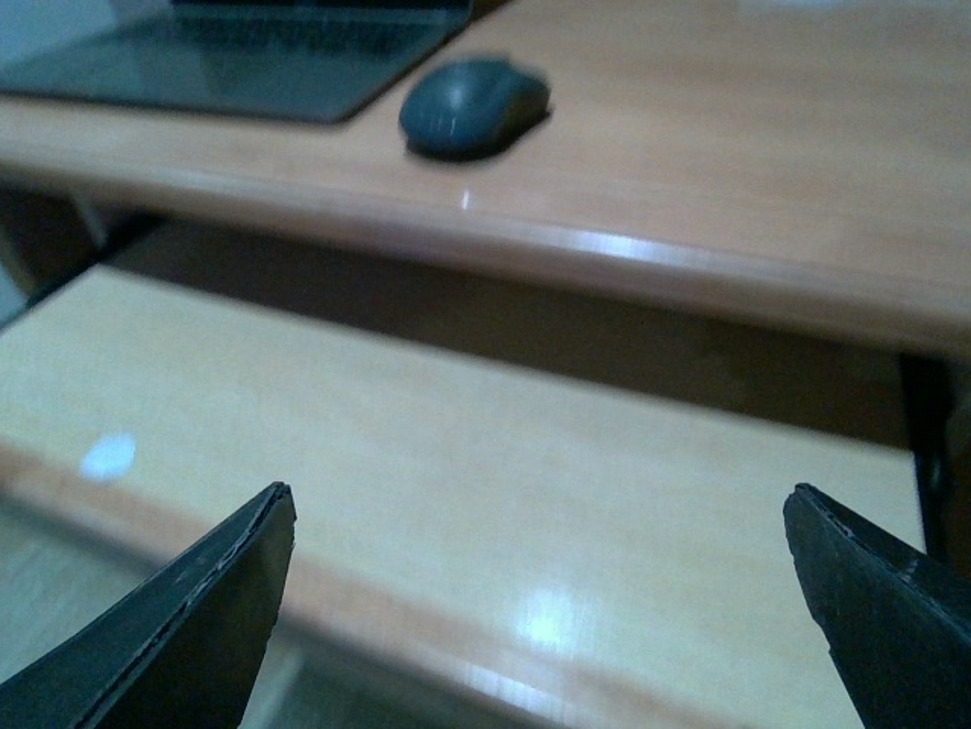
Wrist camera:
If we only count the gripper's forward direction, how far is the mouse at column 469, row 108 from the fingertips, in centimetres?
approx. 25.1cm

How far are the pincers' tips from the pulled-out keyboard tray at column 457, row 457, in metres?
approx. 0.168m

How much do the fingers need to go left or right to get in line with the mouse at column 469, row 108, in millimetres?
left by 17mm

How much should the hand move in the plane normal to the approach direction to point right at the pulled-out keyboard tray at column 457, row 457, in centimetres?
left by 2.1cm, then down by 9.7cm

